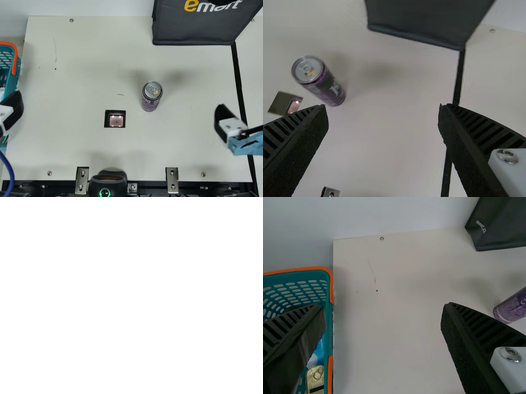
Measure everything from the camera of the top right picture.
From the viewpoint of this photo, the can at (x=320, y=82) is 29.1 cm away.
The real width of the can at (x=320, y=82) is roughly 5.5 cm.
